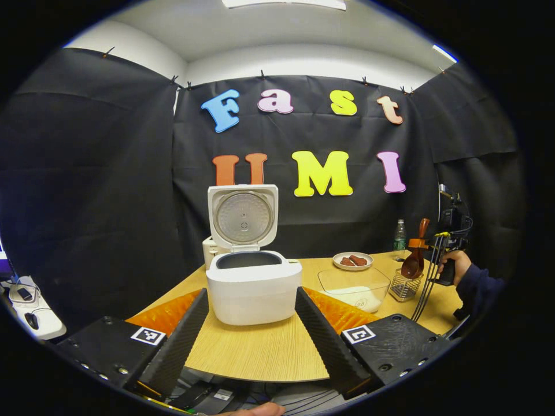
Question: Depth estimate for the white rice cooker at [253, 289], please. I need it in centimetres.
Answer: Approx. 34.9 cm.

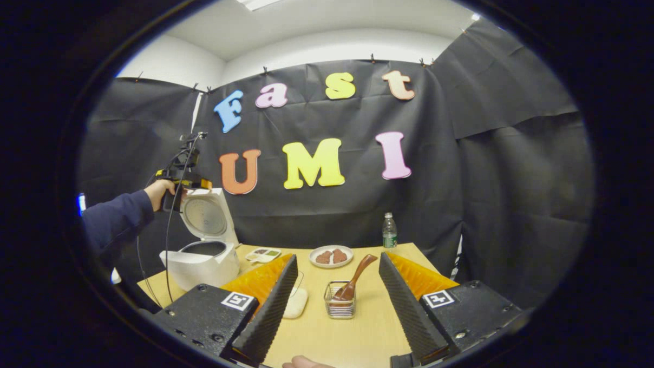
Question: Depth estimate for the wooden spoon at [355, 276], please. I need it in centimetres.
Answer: Approx. 37.5 cm.

